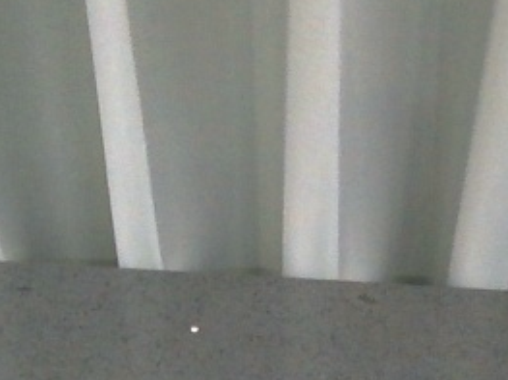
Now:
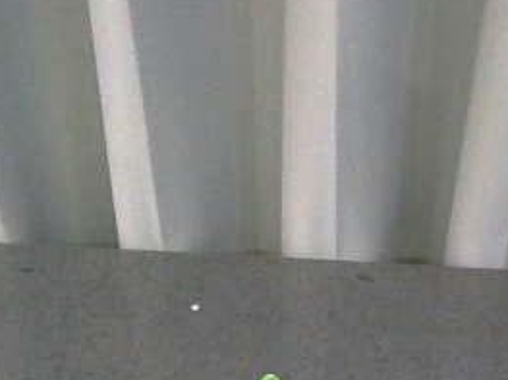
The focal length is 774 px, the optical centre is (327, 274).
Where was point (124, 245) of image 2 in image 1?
[123, 264]
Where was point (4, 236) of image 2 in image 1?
[1, 253]
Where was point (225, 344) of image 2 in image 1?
[224, 367]
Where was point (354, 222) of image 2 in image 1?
[356, 240]
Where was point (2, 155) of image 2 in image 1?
[0, 171]
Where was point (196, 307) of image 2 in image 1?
[195, 329]
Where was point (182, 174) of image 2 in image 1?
[182, 192]
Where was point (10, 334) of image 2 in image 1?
[6, 356]
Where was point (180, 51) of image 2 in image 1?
[181, 68]
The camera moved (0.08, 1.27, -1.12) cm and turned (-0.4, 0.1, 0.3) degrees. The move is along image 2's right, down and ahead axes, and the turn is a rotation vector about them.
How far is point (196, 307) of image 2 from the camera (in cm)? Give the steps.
Match in image 1: (195, 329)
Lens distortion: small
Corrected for the turn = (195, 329) rotated by (0.4, -0.1, -0.3) degrees = (194, 324)
Shift in y = 324 - 307 = 17 px
Pixels from centre = 324 - 274 = 50 px
Depth = (focal length * move down - pixels from centre * move ahead) / shift = (774 * 1.27 - 50 * (-1.12)) / 17 = (982.98 - (-56)) / 17 = 1038.98 / 17 = 61.1 cm
